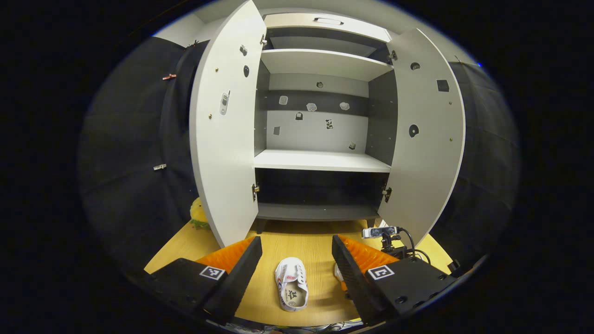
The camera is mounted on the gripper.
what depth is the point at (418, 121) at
28.1 cm
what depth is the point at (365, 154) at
67.1 cm
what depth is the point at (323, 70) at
51.9 cm
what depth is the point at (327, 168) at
44.6 cm
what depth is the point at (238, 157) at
32.3 cm
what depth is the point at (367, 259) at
8.5 cm
